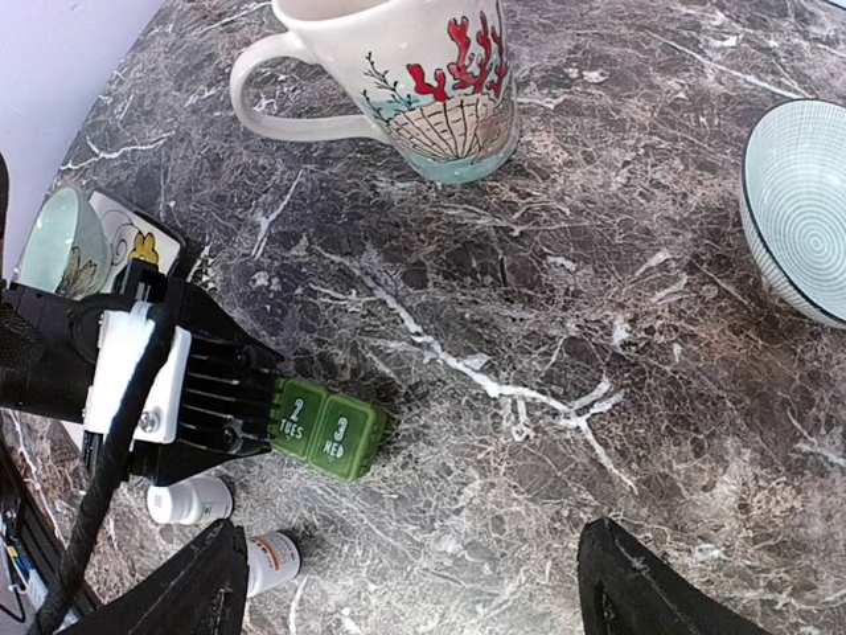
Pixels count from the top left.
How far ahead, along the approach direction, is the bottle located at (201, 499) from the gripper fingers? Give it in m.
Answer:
Approx. 0.105m.
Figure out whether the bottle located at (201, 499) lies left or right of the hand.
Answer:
Going by the photo, left.
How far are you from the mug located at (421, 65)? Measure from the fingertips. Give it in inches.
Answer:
Around 6.4in, I'd say.
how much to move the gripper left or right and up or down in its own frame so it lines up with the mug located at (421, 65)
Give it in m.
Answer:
Shift 0.003m to the right and 0.108m up.
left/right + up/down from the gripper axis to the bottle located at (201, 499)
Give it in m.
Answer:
Move 0.126m to the left and 0.112m down.
